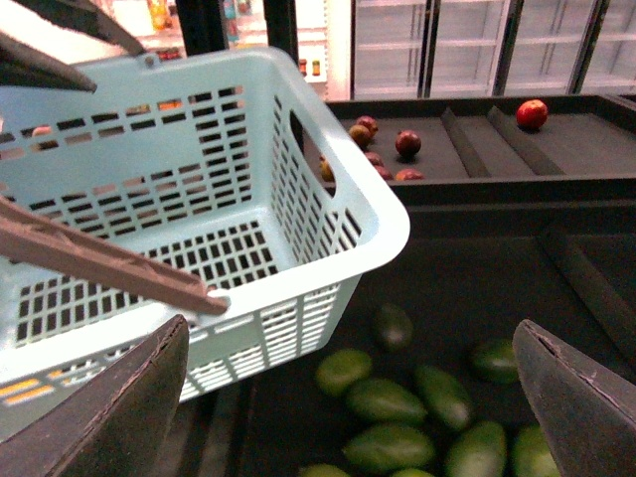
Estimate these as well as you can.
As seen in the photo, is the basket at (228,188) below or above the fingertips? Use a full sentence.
In the photo, the basket at (228,188) is above the fingertips.
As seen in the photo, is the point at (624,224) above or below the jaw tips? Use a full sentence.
In the photo, the point at (624,224) is above the jaw tips.
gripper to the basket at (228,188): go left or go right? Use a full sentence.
To bring the tool in line with the basket at (228,188), nudge it left.
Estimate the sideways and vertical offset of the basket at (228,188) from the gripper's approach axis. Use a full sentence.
To line the gripper up with the basket at (228,188) in its own frame, it should move 4.7in left and 4.4in down.
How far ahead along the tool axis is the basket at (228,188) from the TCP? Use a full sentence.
The forward offset of the basket at (228,188) from the gripper's fingertips along the tool axis is 14.7in.
